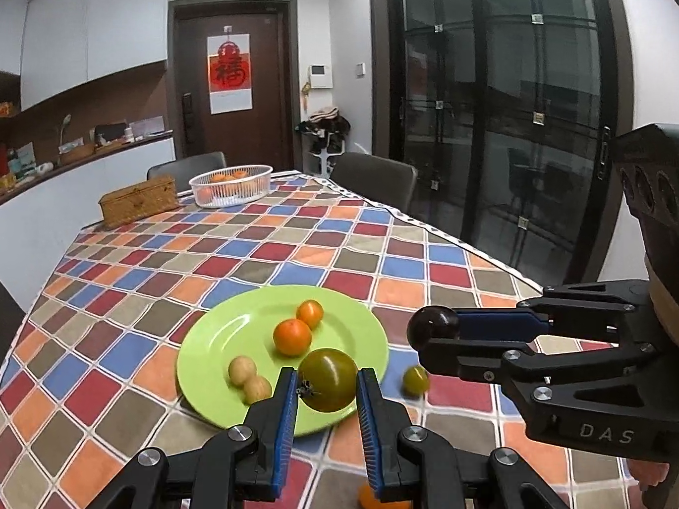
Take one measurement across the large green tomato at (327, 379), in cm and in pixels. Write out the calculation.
Physical size ≈ 2.7 cm
Edge pixels: (327, 348), (327, 412)
Size in pixels = 412 - 348 = 64 px
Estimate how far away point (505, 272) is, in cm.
45.8
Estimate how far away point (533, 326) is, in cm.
12.5
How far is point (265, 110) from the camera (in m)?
2.06
